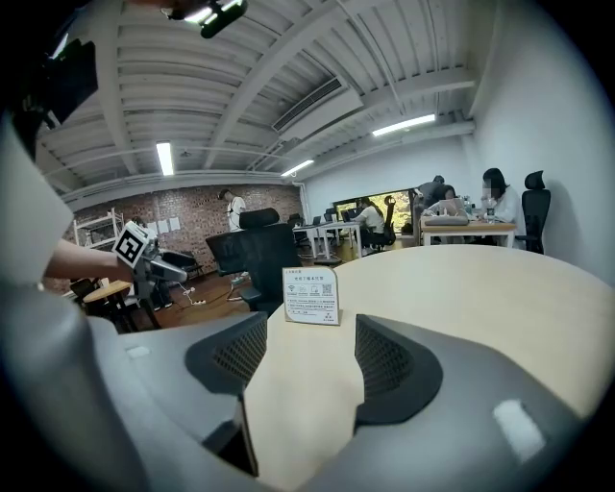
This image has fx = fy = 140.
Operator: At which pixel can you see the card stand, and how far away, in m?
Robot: (311, 295), 0.29 m
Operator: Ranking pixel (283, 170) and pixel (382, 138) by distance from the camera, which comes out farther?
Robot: pixel (283, 170)
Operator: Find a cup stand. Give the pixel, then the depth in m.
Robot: not in this picture
